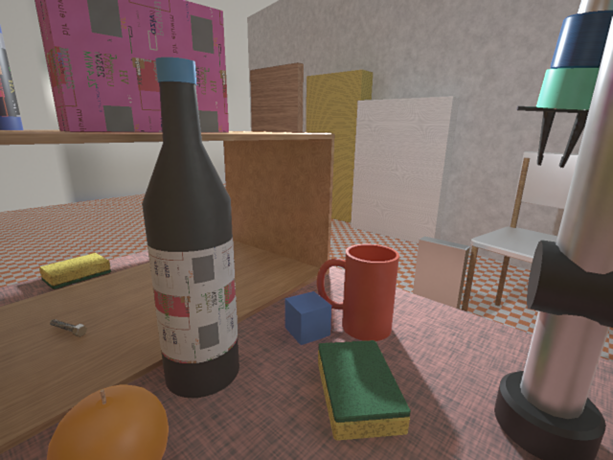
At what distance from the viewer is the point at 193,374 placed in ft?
1.024

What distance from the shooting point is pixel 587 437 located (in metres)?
0.248

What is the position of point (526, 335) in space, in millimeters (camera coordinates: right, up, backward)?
(283, -136, -426)

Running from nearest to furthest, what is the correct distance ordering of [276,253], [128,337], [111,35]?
1. [111,35]
2. [128,337]
3. [276,253]

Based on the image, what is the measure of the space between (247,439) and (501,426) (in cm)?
21.9

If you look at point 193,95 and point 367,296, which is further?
point 367,296

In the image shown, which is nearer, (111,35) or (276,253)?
(111,35)

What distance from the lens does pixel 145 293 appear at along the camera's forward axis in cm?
50.4

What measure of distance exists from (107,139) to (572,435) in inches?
17.10

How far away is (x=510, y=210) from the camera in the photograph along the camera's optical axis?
2406 mm

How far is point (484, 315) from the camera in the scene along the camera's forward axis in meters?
1.773

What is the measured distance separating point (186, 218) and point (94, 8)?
0.241 metres

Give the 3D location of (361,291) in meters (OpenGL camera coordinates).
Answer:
(0.065, -0.073, -0.395)

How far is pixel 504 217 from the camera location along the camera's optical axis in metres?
2.450

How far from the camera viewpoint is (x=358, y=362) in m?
0.334

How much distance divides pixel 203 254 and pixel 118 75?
0.737 feet

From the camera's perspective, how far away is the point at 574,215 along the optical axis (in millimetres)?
232

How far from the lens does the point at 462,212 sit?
2705 millimetres

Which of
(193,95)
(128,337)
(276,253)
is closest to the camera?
(193,95)

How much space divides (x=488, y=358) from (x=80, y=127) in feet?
1.667

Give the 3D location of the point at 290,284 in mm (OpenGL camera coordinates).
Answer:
(-26, -88, -542)

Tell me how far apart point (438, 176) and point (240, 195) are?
2318mm
